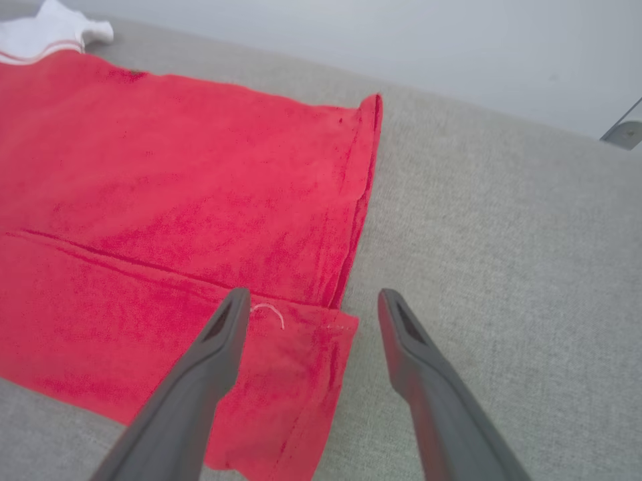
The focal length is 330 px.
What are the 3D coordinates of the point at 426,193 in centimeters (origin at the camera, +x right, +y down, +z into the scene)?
(7.4, -3.3, 23.4)

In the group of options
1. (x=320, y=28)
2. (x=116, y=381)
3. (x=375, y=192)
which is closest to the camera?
(x=116, y=381)

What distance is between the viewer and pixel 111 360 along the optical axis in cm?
17.4

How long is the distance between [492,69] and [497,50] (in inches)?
1.06

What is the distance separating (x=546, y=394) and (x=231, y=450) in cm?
17.1

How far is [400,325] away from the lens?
94 millimetres

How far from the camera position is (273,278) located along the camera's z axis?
0.196 m

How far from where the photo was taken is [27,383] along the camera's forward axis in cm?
16.9

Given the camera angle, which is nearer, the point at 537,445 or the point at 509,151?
the point at 537,445

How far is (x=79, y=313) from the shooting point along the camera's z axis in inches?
7.14

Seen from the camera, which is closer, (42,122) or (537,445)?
(537,445)

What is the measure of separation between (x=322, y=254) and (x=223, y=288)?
0.201 feet

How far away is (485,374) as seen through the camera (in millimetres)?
184

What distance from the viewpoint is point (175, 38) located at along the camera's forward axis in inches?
12.69

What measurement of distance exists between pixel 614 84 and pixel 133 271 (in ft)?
1.791

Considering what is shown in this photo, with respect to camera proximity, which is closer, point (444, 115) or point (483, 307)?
point (483, 307)

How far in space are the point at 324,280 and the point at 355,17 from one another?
370mm

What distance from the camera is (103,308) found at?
0.183 metres

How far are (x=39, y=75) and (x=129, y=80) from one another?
81 mm

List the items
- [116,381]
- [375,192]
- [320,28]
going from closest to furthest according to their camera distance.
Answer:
[116,381] < [375,192] < [320,28]

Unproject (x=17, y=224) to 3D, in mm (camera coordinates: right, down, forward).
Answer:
(-200, -11, 204)

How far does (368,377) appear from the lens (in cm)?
17.9

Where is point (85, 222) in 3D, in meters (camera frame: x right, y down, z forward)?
(-0.152, -0.011, 0.205)
